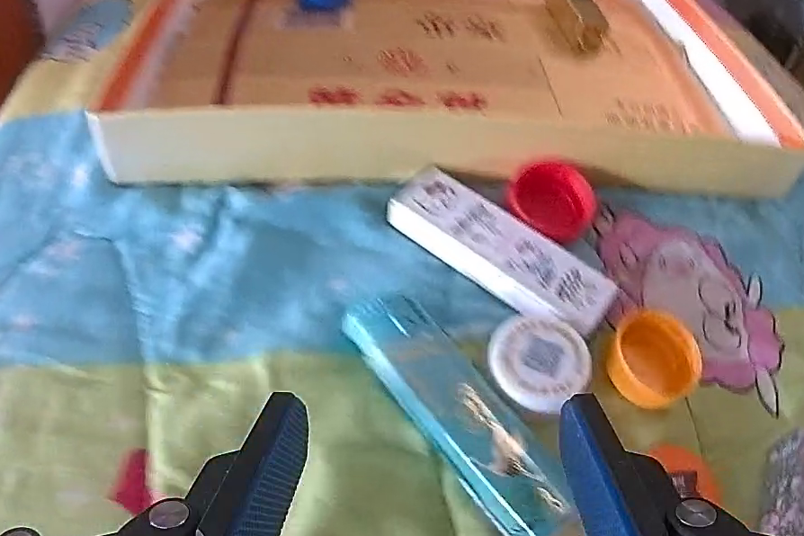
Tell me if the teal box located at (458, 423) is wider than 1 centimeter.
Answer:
Yes.
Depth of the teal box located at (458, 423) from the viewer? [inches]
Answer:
Estimated at 5.5 inches.
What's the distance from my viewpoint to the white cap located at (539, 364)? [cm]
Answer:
It's 15.0 centimeters away.
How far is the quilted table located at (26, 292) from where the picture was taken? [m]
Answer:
The camera is 0.149 meters from the quilted table located at (26, 292).
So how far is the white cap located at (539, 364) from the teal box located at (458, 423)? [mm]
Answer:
I get 29 millimeters.
